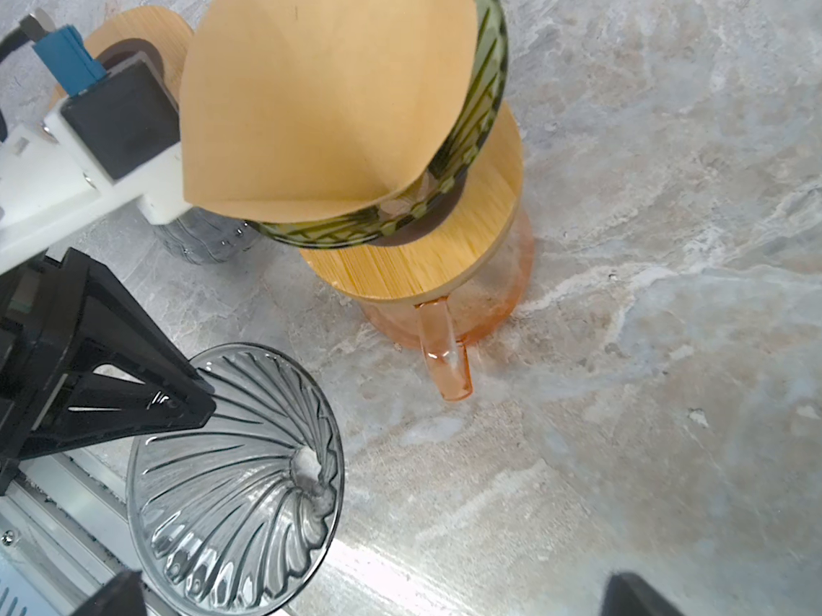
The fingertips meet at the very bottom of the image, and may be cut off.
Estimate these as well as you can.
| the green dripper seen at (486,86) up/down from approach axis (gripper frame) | up 8.2 centimeters |
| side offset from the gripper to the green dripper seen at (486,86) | right 2.9 centimeters |
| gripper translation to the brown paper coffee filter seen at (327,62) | left 1.2 centimeters, up 8.7 centimeters and forward 9.5 centimeters |
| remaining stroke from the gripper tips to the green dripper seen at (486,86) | 7.1 centimeters |
